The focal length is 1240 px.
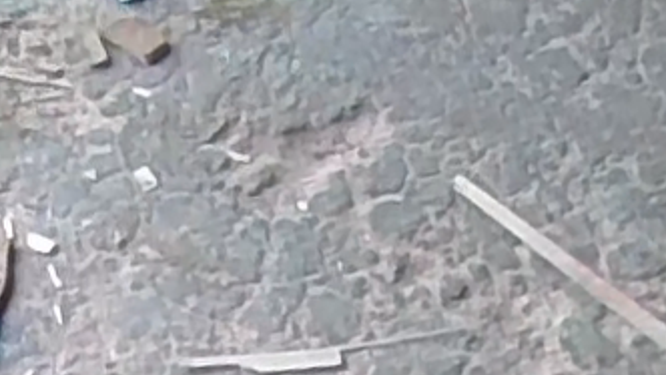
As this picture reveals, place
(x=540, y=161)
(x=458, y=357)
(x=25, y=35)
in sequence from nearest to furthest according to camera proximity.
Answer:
(x=458, y=357) < (x=540, y=161) < (x=25, y=35)

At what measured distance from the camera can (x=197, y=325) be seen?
1527 millimetres

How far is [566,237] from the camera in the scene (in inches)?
62.57

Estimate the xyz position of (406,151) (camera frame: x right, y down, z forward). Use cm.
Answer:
(10.0, -4.9, 168.4)

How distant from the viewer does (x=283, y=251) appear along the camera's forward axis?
159.0 centimetres

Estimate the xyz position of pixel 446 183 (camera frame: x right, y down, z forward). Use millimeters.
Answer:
(151, -6, 1649)

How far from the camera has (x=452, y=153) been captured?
168.0 centimetres

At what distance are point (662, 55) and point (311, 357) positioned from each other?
2.324 ft

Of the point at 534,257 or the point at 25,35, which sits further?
the point at 25,35

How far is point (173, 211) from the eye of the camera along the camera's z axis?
1640 millimetres

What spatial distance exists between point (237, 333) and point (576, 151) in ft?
1.72

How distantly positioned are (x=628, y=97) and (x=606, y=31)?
143 mm

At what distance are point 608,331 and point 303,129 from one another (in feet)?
1.68

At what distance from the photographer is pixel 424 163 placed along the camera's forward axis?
1.67 meters

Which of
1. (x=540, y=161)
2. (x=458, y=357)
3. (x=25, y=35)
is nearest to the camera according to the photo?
(x=458, y=357)

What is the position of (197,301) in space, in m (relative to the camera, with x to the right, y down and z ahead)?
(-0.168, 0.142, 1.550)

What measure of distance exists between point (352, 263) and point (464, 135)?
259mm

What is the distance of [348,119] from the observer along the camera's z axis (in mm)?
1744

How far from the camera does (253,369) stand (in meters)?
1.48

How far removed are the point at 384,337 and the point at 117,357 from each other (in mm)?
322

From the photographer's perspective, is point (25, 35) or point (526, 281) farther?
point (25, 35)

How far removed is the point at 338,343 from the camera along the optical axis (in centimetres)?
151.0
